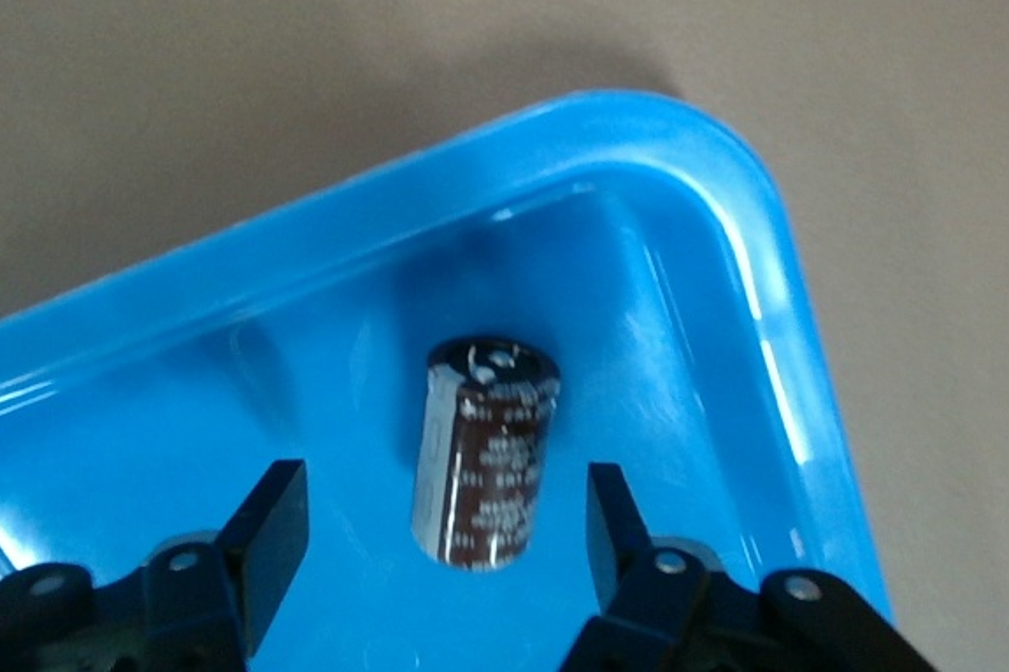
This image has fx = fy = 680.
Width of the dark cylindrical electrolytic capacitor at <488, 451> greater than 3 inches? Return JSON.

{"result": false}

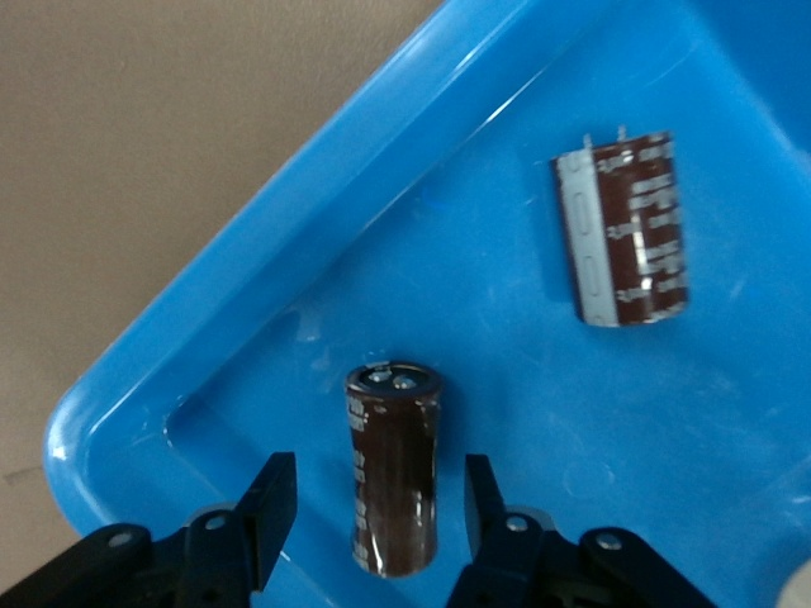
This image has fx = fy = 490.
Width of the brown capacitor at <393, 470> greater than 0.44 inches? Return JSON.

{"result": true}

